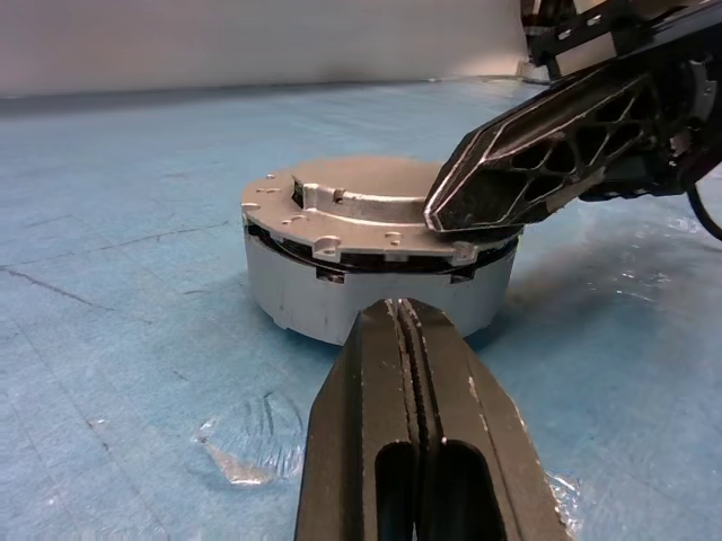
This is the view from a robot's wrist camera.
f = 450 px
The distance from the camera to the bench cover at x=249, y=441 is 11.3 cm.
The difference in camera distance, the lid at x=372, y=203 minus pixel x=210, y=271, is -6.1 cm.
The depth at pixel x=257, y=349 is 14.4 cm.
